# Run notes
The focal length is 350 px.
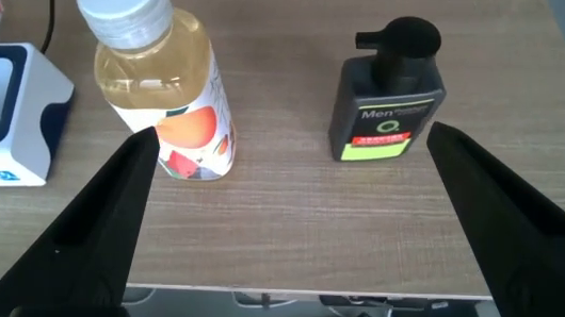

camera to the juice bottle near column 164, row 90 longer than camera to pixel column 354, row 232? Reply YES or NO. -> NO
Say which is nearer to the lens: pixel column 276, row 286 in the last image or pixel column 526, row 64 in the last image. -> Pixel column 276, row 286 in the last image
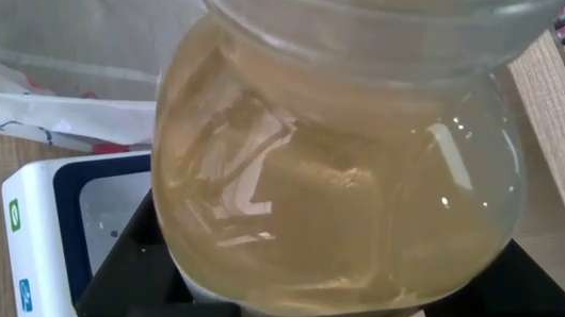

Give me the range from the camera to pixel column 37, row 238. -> Approximately 16.3cm
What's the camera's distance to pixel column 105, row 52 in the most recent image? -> Approximately 26.0cm
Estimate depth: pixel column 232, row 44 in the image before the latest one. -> Approximately 34.8cm
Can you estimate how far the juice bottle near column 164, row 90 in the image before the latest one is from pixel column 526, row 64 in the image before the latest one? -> Approximately 35.2cm
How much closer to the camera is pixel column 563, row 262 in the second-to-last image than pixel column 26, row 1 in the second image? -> 16.5cm
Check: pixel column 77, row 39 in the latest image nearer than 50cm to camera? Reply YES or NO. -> YES
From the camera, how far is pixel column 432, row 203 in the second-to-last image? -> Approximately 29.0cm
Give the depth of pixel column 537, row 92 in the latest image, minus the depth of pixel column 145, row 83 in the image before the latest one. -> 5.3cm
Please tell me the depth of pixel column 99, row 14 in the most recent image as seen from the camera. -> Approximately 26.4cm
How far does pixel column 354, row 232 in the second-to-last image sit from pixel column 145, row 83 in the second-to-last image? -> Approximately 19.4cm
